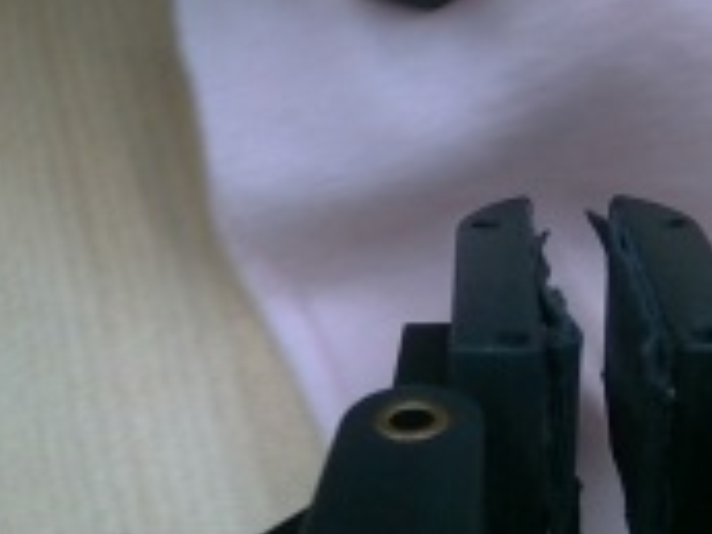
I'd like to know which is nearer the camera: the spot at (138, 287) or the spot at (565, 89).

The spot at (565, 89) is in front.

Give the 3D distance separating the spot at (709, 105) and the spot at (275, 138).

I'd say 5.8 cm.

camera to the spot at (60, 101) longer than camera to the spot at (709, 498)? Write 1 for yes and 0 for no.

1

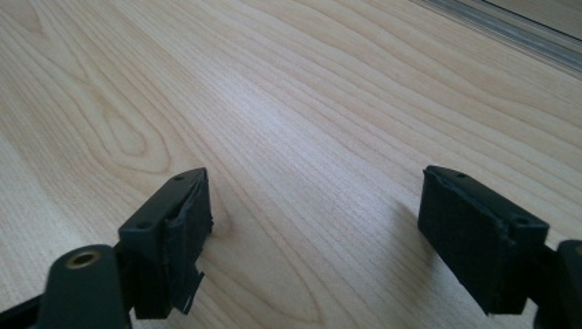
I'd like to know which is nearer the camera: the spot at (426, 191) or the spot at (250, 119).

The spot at (426, 191) is in front.

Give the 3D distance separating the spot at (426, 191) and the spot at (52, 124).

I'd say 14.8 cm.

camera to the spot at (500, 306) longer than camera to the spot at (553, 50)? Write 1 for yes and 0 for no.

0

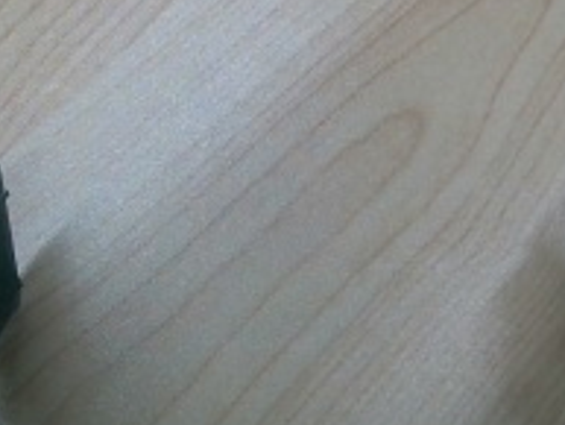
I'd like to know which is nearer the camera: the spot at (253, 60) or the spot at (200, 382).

The spot at (200, 382) is in front.

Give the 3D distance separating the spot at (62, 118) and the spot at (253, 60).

I'd say 3.5 cm.

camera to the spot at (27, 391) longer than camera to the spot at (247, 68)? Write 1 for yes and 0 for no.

0

